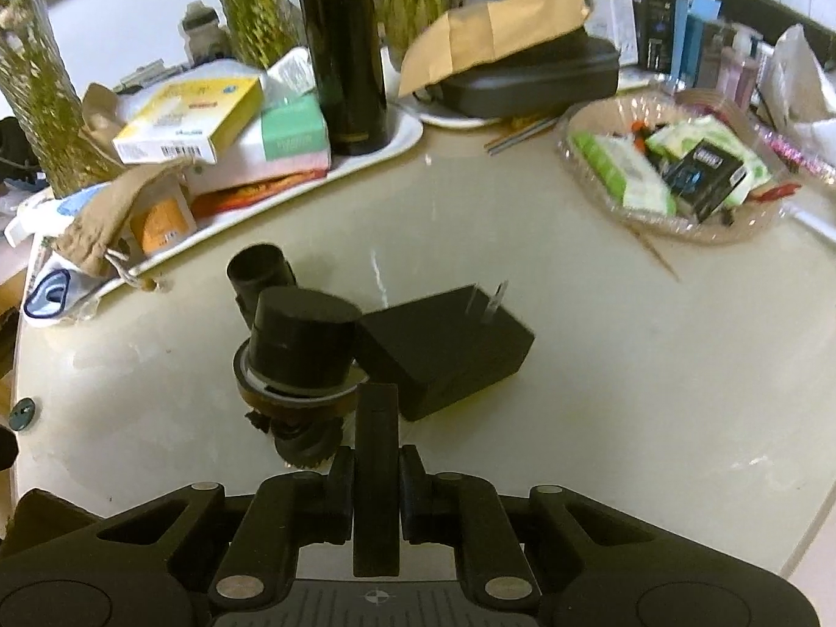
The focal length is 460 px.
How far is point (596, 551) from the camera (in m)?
0.062
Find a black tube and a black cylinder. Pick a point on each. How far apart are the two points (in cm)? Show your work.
Black tube: pixel (261, 272), depth ≈ 28.1 cm
Black cylinder: pixel (299, 342), depth ≈ 22.4 cm
Difference across the image ≈ 5.7 cm
Depth difference = 28.1 - 22.4 = 5.7 cm
Total distance = √(difference across the image² + depth difference²) = √(5.7² + 5.7²) = 8.1 cm
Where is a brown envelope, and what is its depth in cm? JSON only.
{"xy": [503, 28], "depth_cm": 34.3}
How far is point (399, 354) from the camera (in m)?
0.212
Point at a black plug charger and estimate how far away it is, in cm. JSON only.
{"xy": [443, 351], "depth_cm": 22.0}
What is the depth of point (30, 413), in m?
0.286
